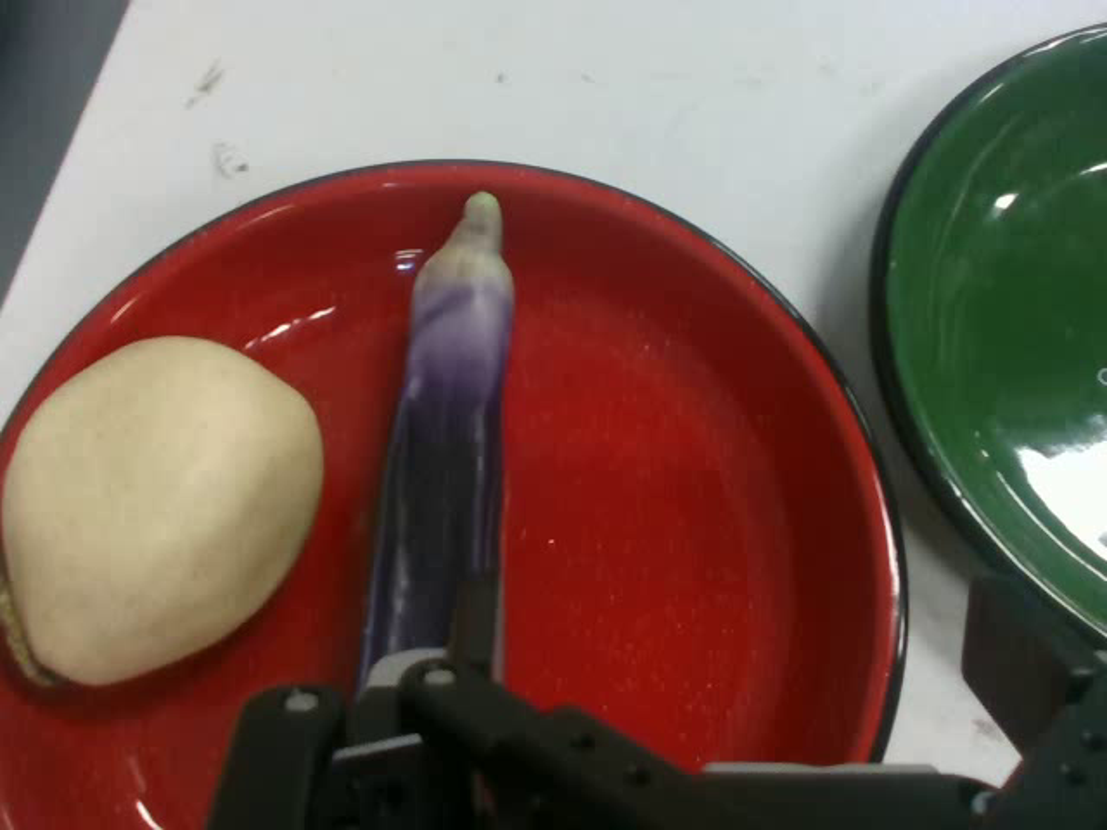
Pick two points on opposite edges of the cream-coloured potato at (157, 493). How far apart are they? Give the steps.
Actual size ≈ 7.9 cm
Endpoints: (104, 356), (216, 642)
Size in pixels = sqrt((216 - 104)^2 + (642 - 356)^2) = 307 px
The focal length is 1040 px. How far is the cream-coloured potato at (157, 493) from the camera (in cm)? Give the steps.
Distance from the camera = focal length * actual size / size in pixels = 1040 * 7.9 / 307 = 26.8 cm
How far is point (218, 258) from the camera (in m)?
0.31
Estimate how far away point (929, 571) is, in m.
0.30
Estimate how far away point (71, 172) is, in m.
0.37
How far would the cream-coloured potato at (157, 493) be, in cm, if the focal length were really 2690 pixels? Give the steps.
Distance from the camera = focal length * actual size / size in pixels = 2690 * 7.9 / 307 = 69.2 cm
